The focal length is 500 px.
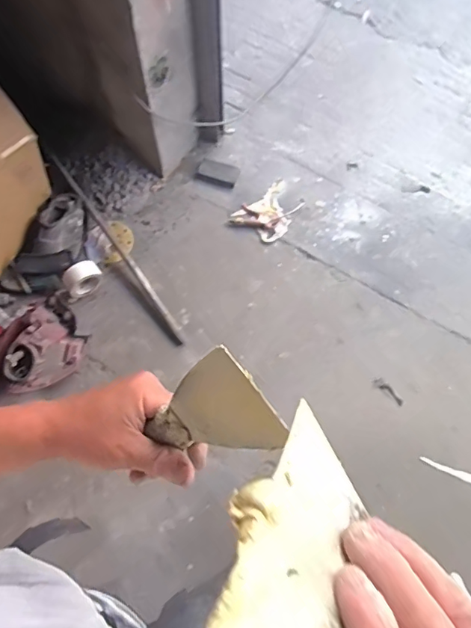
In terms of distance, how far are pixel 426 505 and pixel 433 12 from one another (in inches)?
71.28

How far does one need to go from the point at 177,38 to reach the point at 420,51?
106.5 centimetres

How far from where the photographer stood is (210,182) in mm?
1568

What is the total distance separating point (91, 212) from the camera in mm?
1498

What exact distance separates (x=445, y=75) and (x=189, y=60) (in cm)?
102.1

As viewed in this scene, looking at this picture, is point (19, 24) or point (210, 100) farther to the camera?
point (210, 100)

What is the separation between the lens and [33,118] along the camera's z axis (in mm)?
1368

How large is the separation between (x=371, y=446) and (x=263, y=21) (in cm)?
150.9

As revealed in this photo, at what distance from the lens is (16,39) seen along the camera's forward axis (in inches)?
47.68

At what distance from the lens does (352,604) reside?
0.624 ft

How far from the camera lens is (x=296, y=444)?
0.243 m

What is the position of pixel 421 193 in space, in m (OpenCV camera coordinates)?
(0.589, -0.383, 1.595)

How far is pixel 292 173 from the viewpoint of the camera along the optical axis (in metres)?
1.596

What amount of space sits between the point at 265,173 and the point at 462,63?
0.920 meters

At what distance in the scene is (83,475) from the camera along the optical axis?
1.270 meters

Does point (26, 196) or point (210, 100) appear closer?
point (26, 196)

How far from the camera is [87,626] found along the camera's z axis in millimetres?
432

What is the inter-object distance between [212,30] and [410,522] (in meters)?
1.381

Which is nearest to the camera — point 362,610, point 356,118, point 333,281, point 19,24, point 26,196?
point 362,610

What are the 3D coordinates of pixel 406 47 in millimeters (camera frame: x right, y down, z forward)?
(628, -979, 1847)

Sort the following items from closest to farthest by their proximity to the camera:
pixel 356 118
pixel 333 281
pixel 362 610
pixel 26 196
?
1. pixel 362 610
2. pixel 26 196
3. pixel 333 281
4. pixel 356 118

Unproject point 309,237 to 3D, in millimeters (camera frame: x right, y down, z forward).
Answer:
(222, -231, 1514)

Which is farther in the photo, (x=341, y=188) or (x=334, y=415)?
(x=341, y=188)
